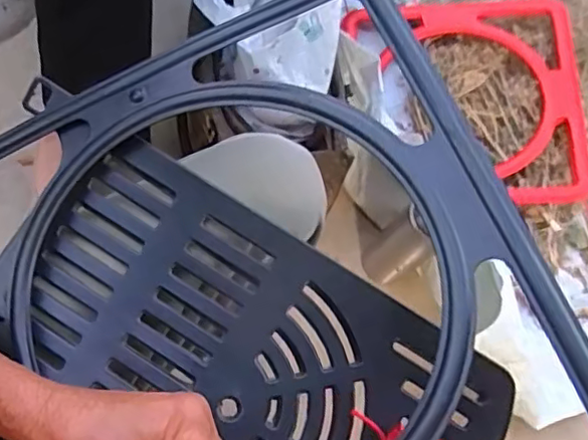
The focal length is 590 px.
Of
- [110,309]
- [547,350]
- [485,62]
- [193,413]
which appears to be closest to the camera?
[193,413]

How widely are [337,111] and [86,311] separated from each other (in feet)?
0.661

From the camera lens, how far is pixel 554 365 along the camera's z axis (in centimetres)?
88.9

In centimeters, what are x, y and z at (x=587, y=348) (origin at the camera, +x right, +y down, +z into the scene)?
(14.2, 6.6, 32.2)

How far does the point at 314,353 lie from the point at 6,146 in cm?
24.7

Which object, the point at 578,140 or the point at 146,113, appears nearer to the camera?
the point at 146,113

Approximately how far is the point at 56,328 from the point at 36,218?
2.95 inches

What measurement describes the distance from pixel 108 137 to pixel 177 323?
131 millimetres

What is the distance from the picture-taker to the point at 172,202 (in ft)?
1.269

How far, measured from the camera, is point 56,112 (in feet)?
1.232

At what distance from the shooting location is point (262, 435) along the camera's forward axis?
0.363 meters

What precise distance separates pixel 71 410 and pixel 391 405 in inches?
8.11

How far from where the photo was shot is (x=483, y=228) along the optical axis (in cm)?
33.8

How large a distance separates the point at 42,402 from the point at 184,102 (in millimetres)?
203

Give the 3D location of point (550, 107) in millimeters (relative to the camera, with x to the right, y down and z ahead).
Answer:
(365, -158, 992)

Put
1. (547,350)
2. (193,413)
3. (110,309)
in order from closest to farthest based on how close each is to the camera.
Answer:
(193,413), (110,309), (547,350)

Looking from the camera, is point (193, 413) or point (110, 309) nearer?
point (193, 413)

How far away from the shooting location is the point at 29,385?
0.897ft

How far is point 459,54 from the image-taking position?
1.023m

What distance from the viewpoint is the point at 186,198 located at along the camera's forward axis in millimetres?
389

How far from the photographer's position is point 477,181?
0.347 m

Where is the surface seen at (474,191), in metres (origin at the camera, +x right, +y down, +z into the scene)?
(0.093, -0.013, 0.346)

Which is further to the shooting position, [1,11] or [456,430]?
[1,11]
